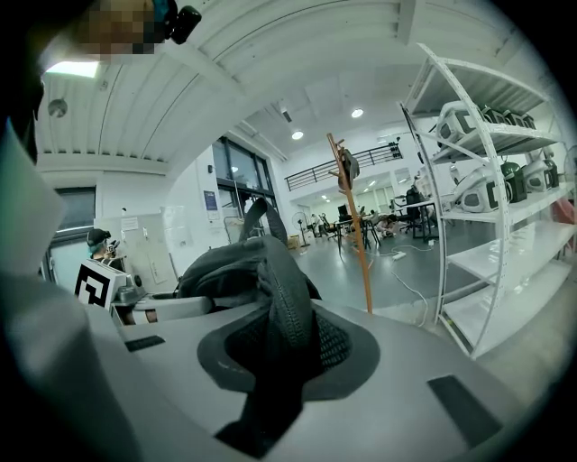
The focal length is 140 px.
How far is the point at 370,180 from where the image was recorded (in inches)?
215.86

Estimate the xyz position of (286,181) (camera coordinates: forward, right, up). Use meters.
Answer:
(6.708, -0.249, 2.528)

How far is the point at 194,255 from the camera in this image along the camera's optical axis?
2056 millimetres

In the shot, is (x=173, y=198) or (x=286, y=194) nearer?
(x=173, y=198)

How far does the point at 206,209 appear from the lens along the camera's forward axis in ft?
8.70

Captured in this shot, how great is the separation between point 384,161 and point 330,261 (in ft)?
17.75

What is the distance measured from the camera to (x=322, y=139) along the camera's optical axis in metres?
5.83

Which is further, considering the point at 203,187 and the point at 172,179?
the point at 203,187

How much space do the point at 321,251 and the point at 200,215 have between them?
328.8 centimetres

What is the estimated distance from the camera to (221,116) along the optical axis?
1213 millimetres

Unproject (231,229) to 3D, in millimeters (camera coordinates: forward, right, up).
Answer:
(3240, -1502, 38)

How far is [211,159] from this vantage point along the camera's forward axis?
9.668 feet

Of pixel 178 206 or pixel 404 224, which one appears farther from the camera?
pixel 404 224

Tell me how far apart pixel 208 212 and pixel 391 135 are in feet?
25.62

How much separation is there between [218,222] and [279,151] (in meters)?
4.68

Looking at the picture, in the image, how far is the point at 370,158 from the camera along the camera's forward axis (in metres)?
5.21

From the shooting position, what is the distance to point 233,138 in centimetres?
396.4
